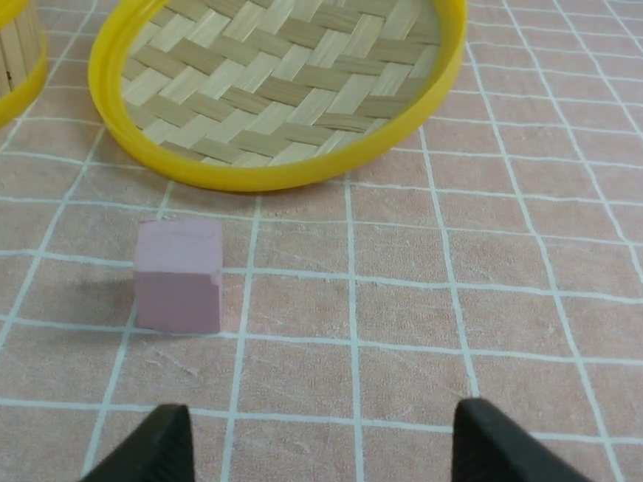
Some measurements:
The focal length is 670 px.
Suppose you list the objects from nearest to farthest relative to the camera. Is the shallow woven lid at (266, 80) listed earlier than the pink cube at (177, 268)? Answer: No.
With view-space z negative in front of the camera, would the pink cube at (177, 268) or the shallow woven lid have a z of smaller magnitude? Answer the pink cube at (177, 268) or the shallow woven lid. Answer: The pink cube.
